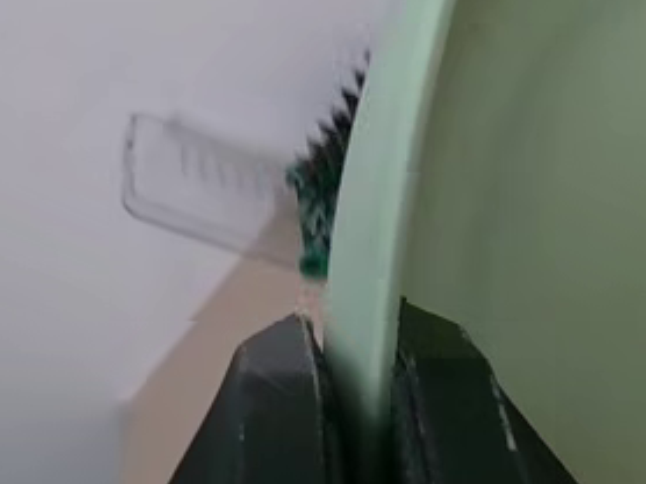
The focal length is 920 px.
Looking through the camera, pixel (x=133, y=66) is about 29.1 in away.
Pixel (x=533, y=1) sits 4.8 in from the camera.
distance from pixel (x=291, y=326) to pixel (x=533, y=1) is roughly 2.4 in
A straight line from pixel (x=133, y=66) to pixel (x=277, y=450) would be 27.8 in long.
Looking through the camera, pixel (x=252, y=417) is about 2.8 in away.
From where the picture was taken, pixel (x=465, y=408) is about 2.9 in away.
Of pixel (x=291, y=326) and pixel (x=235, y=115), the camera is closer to pixel (x=291, y=326).
